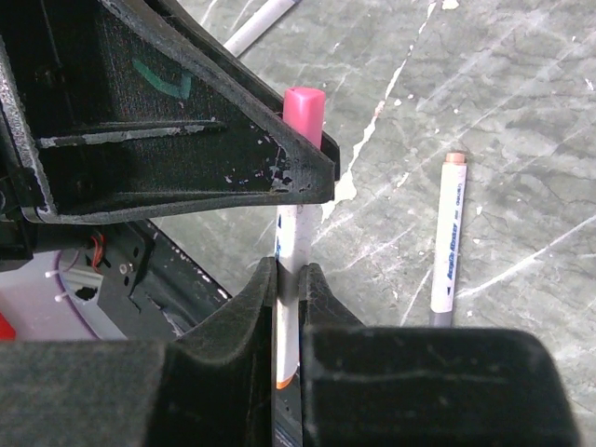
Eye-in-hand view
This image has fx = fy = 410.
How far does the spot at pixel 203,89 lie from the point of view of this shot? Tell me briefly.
Roughly 11.1 cm.
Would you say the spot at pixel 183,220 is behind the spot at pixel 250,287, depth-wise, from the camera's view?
Yes
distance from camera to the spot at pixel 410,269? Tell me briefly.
About 25.3 cm from the camera.
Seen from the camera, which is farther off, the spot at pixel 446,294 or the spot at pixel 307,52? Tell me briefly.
The spot at pixel 307,52 lies farther out.
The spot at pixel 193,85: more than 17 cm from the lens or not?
No
